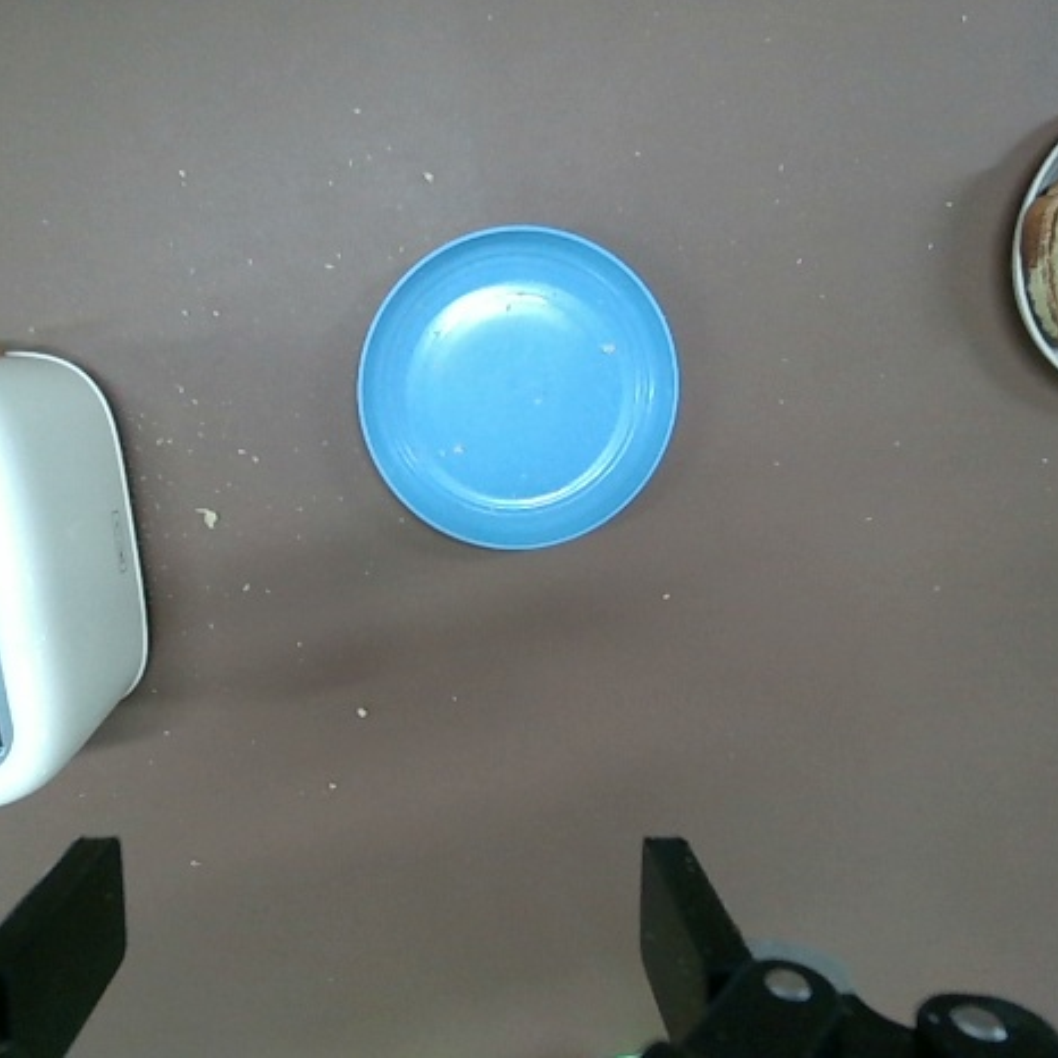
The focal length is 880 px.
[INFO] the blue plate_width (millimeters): 197
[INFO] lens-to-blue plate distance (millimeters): 558
